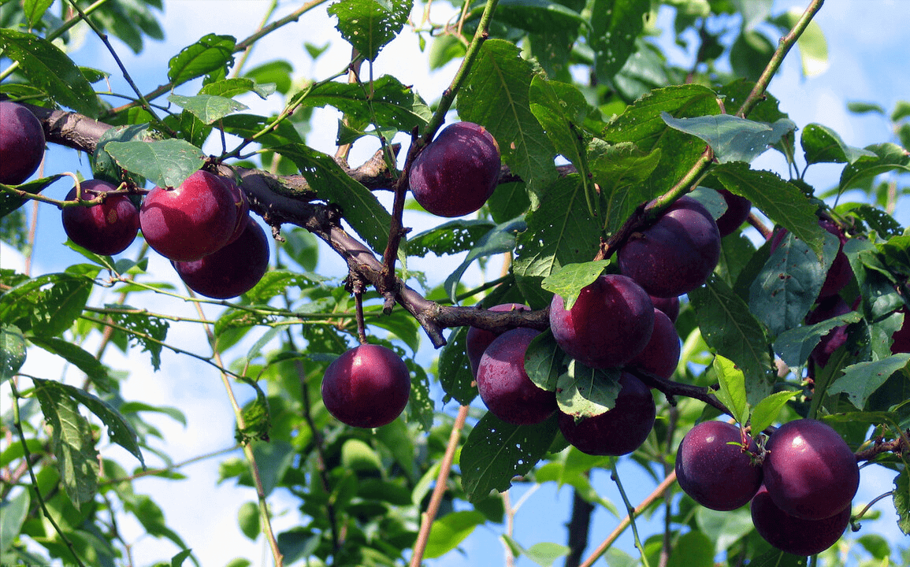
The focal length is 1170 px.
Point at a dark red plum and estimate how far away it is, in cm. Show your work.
Position in the image: (604, 322)
Endpoints: (554, 337), (653, 307)
Size in the image = √((653 − 554)² + (337 − 307)²) = 103 px
Physical size ≈ 4.0 cm
Distance = focal length × physical size / size in the image = 1170 × 4.0 / 103 = 45.4 cm
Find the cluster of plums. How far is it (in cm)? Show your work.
Position in the image: (776, 483)
Endpoints: (676, 452), (849, 502)
Size in the image = √((849 − 676)² + (502 − 452)²) = 180 px
Physical size ≈ 7.3 cm
Distance = focal length × physical size / size in the image = 1170 × 7.3 / 180 = 47.5 cm
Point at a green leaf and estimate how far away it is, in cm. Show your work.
Position in the image: (508, 110)
Endpoints: (482, 45), (539, 185)
Size in the image = √((539 − 482)² + (185 − 45)²) = 151 px
Physical size ≈ 6.4 cm
Distance = focal length × physical size / size in the image = 1170 × 6.4 / 151 = 49.6 cm
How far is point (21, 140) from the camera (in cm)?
50.0
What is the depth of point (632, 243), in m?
0.48
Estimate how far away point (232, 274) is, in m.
0.53
